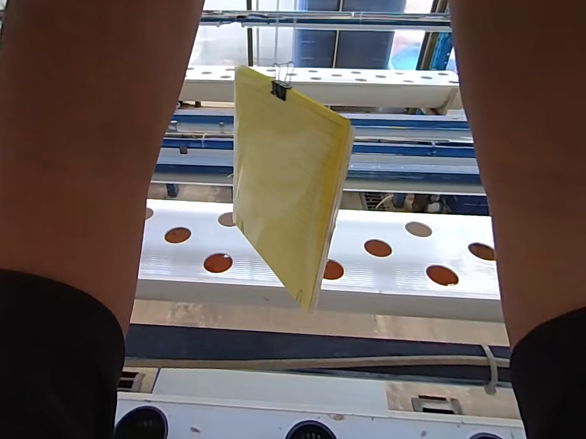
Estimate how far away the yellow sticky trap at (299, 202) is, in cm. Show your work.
Opposite edges: (304, 94), (301, 307)
True size ≈ 26.2 cm
Size in the image = √((304 − 301)² + (307 − 94)²) = 213 px
Focal length ≈ 340 px
Depth = focal length × true size / size in the image = 340 × 26.2 / 213 = 41.8 cm
